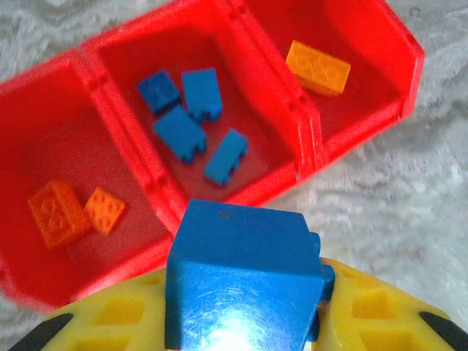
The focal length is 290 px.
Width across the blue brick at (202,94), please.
Around 32 mm.

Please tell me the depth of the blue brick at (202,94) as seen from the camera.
Around 262 mm.

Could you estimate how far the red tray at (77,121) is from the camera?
Around 280 mm.

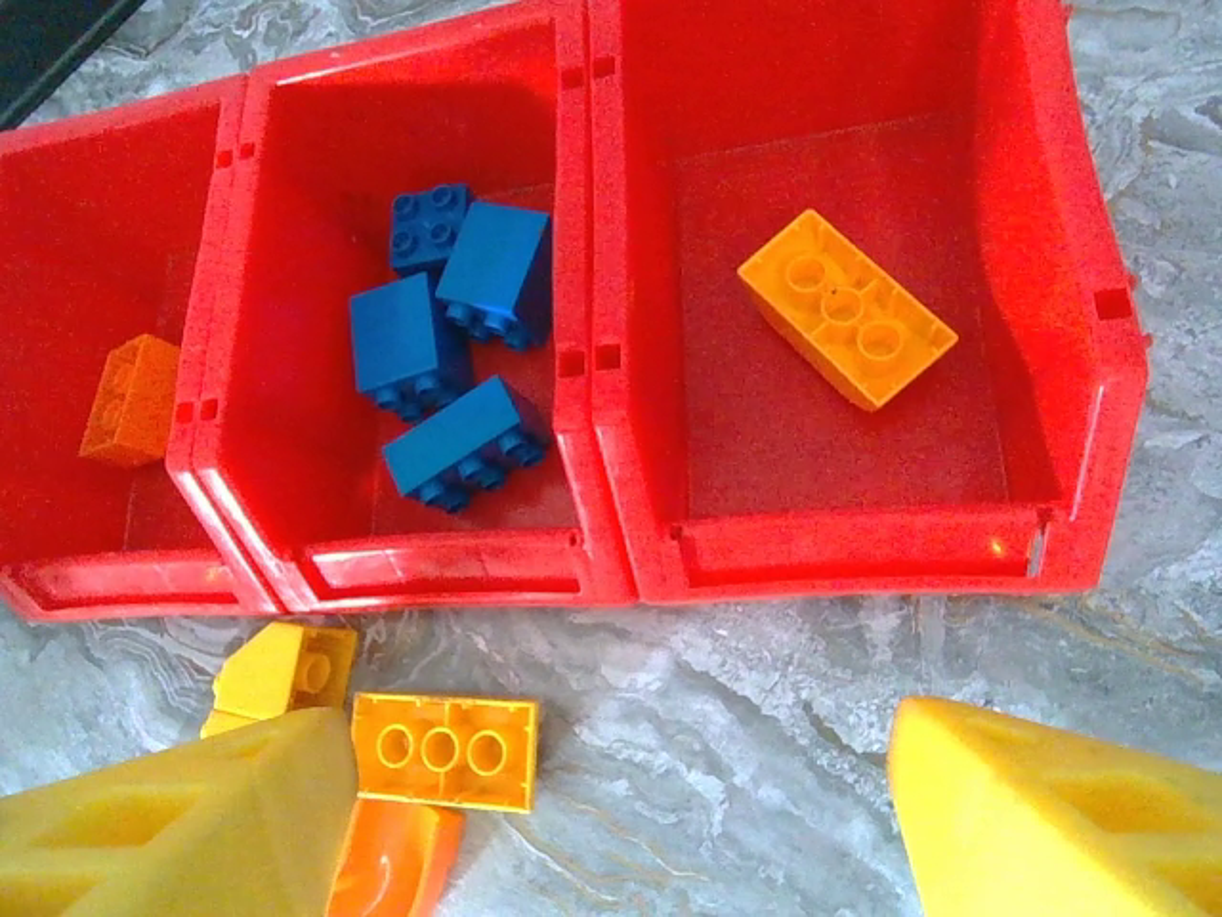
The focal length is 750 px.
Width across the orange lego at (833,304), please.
Around 34 mm.

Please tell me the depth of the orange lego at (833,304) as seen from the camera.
Around 233 mm.

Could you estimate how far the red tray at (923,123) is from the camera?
Around 260 mm.

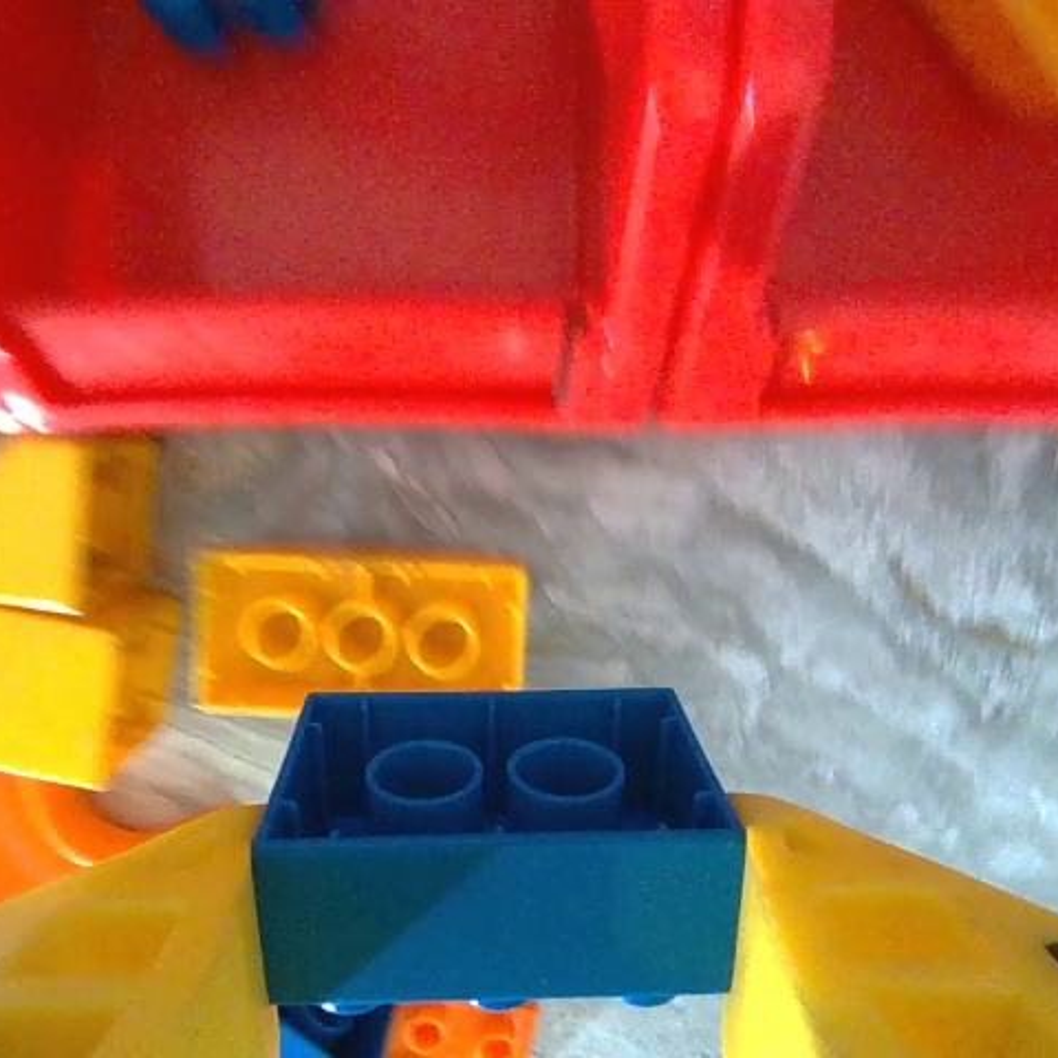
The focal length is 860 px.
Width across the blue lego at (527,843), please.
Around 31 mm.

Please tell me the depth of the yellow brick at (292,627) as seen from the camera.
Around 169 mm.

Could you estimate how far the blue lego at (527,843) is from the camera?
Around 78 mm.

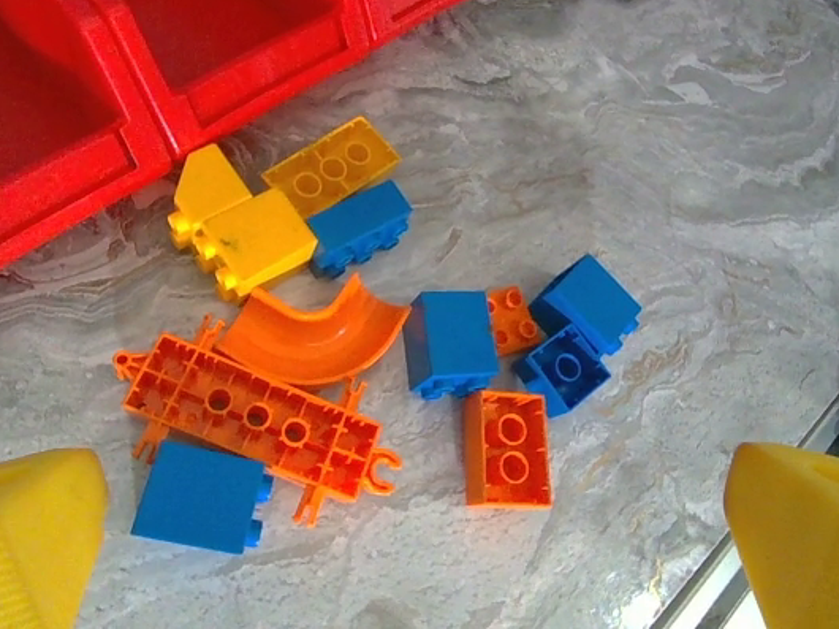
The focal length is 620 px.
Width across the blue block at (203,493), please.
Around 38 mm.

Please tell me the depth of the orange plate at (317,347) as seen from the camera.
Around 271 mm.

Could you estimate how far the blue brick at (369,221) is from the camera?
Around 282 mm.

